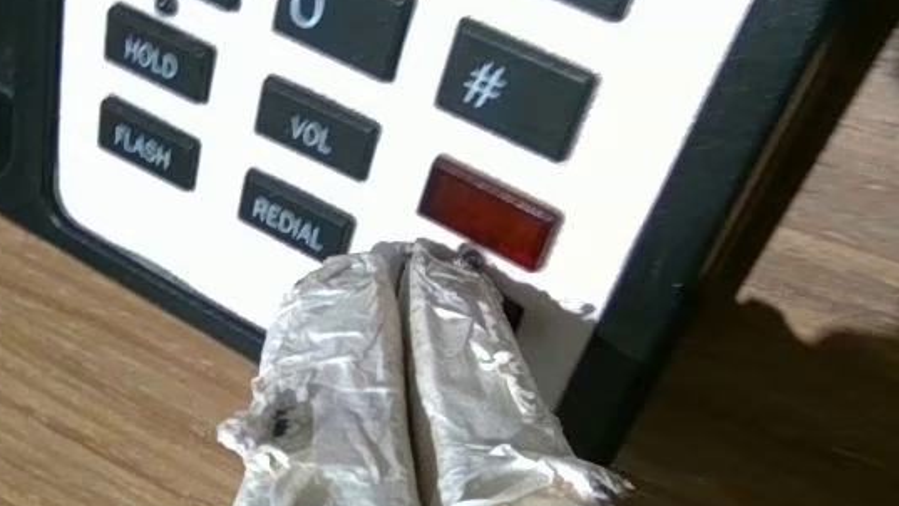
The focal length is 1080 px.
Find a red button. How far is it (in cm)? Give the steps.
Location: (491, 211)
Edges: (426, 182), (550, 245)
Apparent size = sqrt((550 - 426)^2 + (245 - 182)^2) = 139 px
Physical size: about 1.4 cm
Depth = focal length * physical size / apparent size = 1080 * 1.4 / 139 = 10.9 cm
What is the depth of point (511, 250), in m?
0.11
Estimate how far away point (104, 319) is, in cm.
19.0
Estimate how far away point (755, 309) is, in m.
0.14
